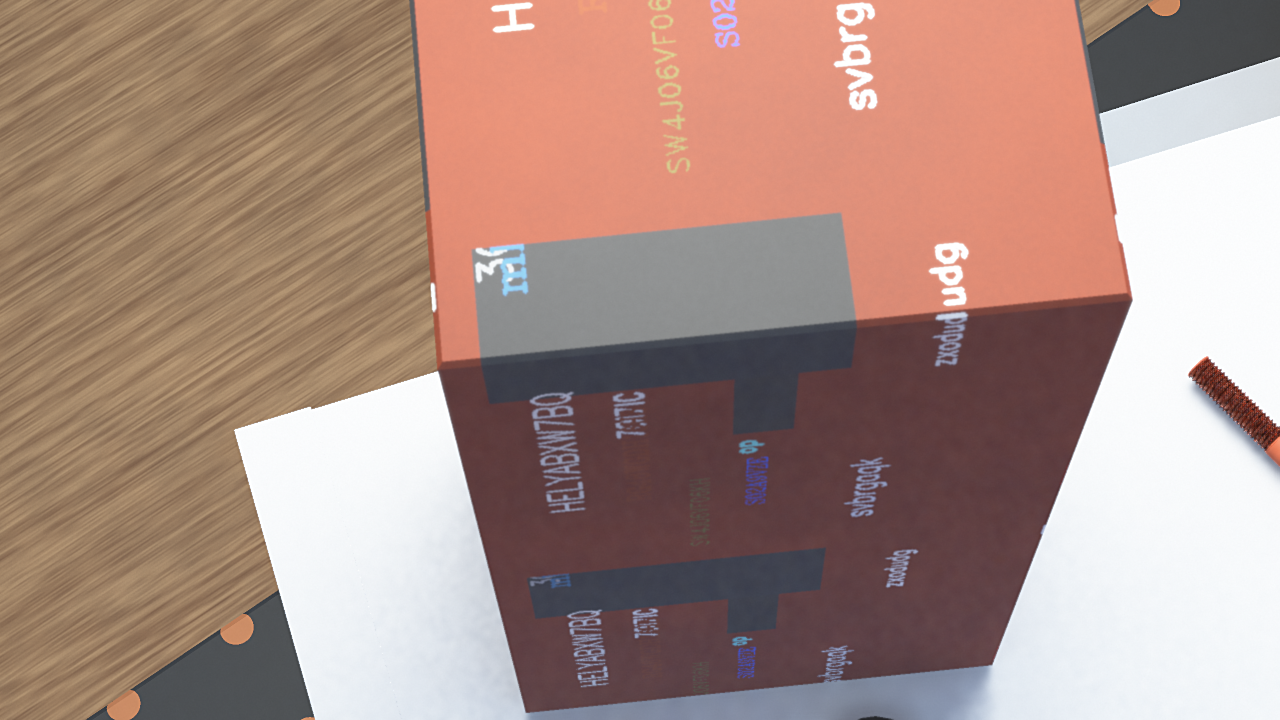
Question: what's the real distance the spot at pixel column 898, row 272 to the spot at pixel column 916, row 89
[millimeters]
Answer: 27 mm

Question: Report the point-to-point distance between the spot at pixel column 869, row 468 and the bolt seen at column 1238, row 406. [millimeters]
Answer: 156 mm

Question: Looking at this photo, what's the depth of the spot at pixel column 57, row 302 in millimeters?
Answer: 1686 mm

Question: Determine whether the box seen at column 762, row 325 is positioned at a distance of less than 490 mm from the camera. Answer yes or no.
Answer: yes

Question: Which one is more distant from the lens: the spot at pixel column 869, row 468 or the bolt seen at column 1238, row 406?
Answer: the bolt seen at column 1238, row 406

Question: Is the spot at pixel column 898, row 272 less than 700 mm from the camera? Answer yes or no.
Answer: yes

